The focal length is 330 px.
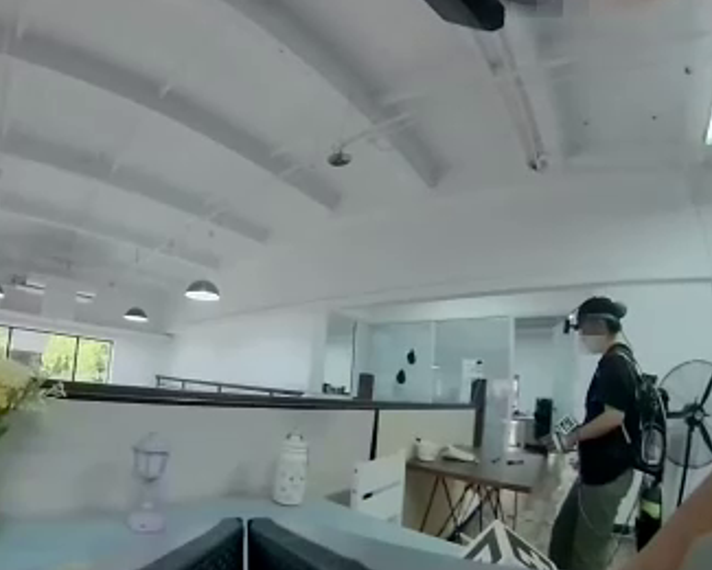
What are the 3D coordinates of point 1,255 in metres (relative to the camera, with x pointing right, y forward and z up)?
(-5.364, 3.306, 0.821)

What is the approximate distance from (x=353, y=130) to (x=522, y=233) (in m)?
2.010

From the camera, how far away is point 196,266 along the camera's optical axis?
528.3cm

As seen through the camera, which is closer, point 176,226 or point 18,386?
point 18,386

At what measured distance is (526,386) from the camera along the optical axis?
484.1 cm

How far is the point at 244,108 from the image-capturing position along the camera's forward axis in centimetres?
305.0

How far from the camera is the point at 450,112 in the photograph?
319.0 cm

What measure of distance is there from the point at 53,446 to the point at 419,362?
5.047 m

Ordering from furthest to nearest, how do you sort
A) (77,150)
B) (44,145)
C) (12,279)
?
1. (12,279)
2. (77,150)
3. (44,145)

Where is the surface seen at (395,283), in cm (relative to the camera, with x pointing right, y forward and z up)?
(48.7, 428.3, 1.7)

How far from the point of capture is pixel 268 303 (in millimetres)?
5075

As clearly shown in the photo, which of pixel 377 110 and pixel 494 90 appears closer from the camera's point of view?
pixel 494 90

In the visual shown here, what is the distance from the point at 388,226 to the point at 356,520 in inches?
161.79

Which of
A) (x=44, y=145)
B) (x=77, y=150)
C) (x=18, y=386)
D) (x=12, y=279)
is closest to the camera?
(x=18, y=386)

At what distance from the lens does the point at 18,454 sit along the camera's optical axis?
0.322 metres

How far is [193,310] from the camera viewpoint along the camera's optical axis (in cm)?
501.1

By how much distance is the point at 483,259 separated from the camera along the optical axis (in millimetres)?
3807

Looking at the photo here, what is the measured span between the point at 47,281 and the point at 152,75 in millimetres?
3556

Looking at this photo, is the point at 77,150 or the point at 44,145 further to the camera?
the point at 77,150

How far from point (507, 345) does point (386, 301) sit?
6.079ft

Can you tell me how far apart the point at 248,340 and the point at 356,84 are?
3.755 meters

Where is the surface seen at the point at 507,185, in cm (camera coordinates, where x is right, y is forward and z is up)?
(172.8, 389.9, 113.8)

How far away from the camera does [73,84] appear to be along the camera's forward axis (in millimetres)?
2144
